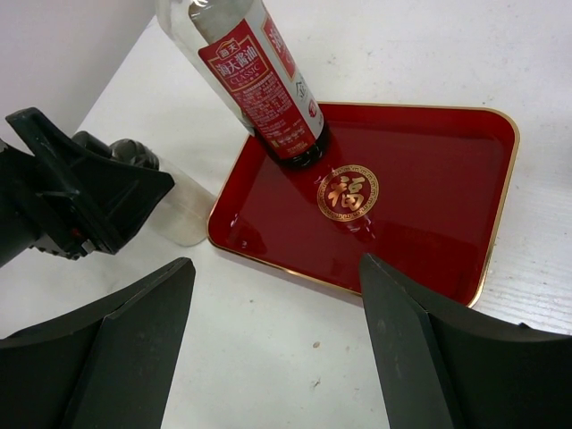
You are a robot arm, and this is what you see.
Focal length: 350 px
How much further along its pointing direction must the tool tip go to reach the level of the soy sauce bottle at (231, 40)? -> about 0.140 m
Quick check: fingertips to the red tray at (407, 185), along the approach axis, how far? -> about 0.123 m
Relative to the gripper, is the red tray on the left? True or false? -> false
Lateral shift needed to align the end effector with the soy sauce bottle? -> 0.029 m to the left
